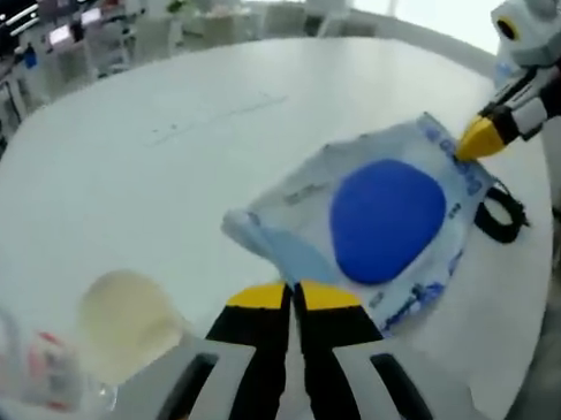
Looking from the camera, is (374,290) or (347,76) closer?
(374,290)

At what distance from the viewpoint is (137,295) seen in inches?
4.42

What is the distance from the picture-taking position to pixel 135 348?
3.69 inches

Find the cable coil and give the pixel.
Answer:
(502, 216)

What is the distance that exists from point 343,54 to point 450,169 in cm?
83.6

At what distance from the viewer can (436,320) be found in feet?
0.57

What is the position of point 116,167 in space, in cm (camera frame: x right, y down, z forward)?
(-24.2, -5.4, 29.8)

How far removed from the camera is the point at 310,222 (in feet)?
0.52

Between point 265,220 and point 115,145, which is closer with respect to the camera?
point 265,220

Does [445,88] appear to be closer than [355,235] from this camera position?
No

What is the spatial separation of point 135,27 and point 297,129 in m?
1.93

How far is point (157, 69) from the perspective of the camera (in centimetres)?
63.2

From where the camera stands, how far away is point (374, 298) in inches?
5.48

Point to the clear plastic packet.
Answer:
(304,198)

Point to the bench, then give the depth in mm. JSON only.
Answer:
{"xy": [143, 161], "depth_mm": 308}

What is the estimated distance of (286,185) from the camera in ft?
0.54

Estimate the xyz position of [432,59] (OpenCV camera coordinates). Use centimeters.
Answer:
(90.6, -86.6, 103.4)

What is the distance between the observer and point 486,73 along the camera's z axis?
125.5 centimetres

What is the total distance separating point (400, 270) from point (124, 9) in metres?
5.83

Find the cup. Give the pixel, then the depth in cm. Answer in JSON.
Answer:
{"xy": [126, 311], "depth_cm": 10.6}

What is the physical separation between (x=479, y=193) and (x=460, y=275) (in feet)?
0.30
